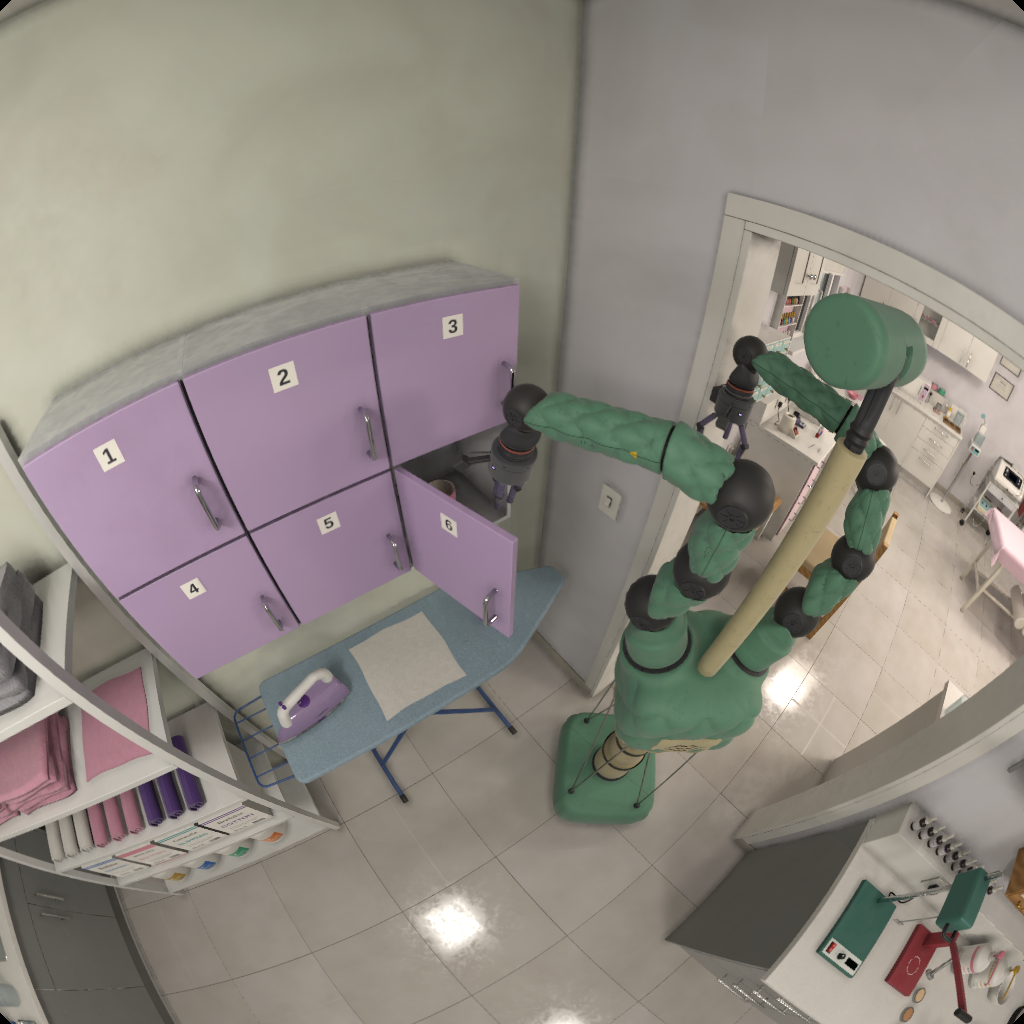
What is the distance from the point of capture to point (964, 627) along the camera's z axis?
2159 mm

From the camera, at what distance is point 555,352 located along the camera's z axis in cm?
124.6

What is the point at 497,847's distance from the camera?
4.921ft

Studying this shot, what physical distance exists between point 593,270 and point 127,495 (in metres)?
1.14

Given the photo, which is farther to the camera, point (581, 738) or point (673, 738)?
point (581, 738)

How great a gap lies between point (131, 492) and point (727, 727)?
1.24 m

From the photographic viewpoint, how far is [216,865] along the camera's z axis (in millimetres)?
1124

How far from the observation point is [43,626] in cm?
47.7

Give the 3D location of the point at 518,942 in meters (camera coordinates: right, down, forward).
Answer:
(0.027, 1.800, 1.163)

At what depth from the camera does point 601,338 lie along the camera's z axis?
1099 millimetres

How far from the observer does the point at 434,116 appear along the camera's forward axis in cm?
61.0

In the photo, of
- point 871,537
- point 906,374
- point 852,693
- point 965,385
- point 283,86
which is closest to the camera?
point 906,374

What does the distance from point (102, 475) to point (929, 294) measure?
4.315 ft

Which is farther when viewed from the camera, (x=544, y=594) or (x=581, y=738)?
(x=581, y=738)

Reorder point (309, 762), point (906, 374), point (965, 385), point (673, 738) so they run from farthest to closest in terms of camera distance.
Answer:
point (965, 385)
point (309, 762)
point (673, 738)
point (906, 374)

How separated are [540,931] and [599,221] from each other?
2520 mm

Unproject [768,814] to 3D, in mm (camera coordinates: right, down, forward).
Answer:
(1141, 1345, 1347)

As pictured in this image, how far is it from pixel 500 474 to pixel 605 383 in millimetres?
586

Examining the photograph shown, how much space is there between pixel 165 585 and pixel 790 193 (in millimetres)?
1339

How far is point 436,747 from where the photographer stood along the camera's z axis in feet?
6.06

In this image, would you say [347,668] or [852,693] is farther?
[852,693]

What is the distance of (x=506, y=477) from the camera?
2.450ft

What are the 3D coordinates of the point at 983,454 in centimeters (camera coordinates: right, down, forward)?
(561.1, -68.4, 287.8)
